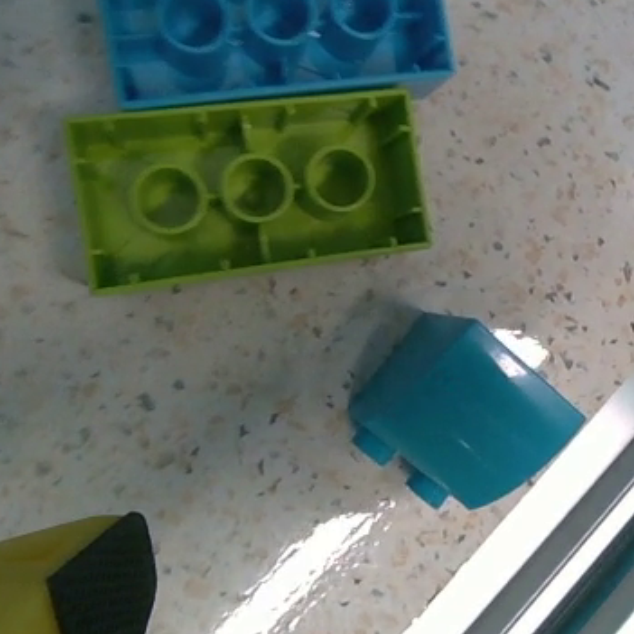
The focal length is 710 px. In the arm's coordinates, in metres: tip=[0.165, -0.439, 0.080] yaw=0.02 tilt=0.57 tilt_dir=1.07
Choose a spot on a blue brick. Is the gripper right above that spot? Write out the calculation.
Blue brick: at (219, 13)
Spot straight below the gripper: (326, 454)
Gap right in the image: about -0.024 m
Gap up in the image: about 0.088 m
Image right, in the arm's axes = (cos(yaw), sin(yaw)) = (cos(0.02), sin(0.02)) = (1.000, 0.020)
Image up, in the arm's axes = (-sin(yaw), cos(yaw)) = (-0.020, 1.000)
Move = gap right * image right + gap up * image up = -0.024 * (1.000, 0.020) + 0.088 * (-0.020, 1.000) = (-0.026, 0.088) m
Goal = tip + move = (0.165, -0.439) + (-0.026, 0.088) = (0.139, -0.351) m
Length of the move = sqrt((-0.026)^2 + 0.088^2) = 0.092 m
Lined up (within 0.02 m)? 0.092 >= 0.02, so no
